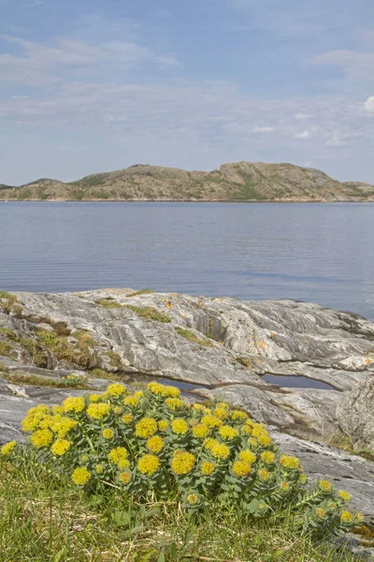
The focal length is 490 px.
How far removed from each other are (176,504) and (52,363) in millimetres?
14053

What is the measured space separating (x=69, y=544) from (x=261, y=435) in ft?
7.02

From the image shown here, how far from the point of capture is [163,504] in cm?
498

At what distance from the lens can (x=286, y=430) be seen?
15.4 metres

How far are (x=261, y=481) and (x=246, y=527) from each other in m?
0.49

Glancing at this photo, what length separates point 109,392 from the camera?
5.44 m

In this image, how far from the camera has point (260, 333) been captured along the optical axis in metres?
26.8

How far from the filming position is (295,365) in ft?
81.9

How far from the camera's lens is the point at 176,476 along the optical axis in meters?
4.71

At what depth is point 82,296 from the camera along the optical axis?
2756cm

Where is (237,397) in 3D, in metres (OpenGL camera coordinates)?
(1.76, -4.02, -17.03)

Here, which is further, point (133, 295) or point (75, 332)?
point (133, 295)

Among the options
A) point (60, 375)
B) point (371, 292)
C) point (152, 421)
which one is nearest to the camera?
point (152, 421)

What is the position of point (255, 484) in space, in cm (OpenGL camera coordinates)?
(66, -195, -471)

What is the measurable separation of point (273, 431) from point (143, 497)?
7.70 meters

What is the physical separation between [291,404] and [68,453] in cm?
1452

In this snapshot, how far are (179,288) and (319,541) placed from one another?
48706mm

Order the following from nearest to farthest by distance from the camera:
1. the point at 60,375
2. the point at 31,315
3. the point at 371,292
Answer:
the point at 60,375 < the point at 31,315 < the point at 371,292

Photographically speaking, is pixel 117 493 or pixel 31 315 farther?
pixel 31 315

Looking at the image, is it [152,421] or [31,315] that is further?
[31,315]

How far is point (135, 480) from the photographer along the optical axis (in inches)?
187

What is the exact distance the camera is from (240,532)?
4.65 metres

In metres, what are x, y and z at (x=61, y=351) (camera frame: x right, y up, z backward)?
(-4.91, -2.76, -19.23)
